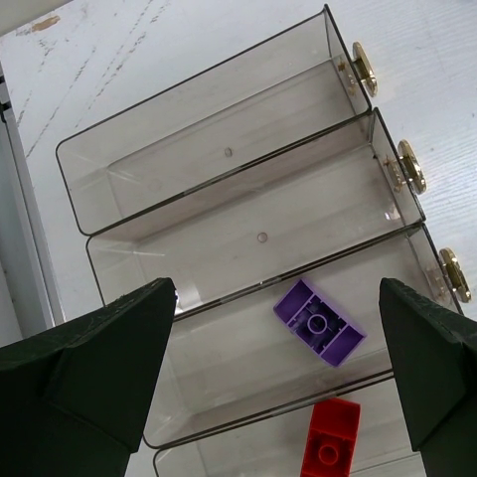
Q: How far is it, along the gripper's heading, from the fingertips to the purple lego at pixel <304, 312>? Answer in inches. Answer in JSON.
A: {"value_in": 2.1}
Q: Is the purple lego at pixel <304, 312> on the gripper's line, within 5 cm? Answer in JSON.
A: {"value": false}
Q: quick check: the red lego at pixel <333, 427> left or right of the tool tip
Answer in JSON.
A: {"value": "right"}
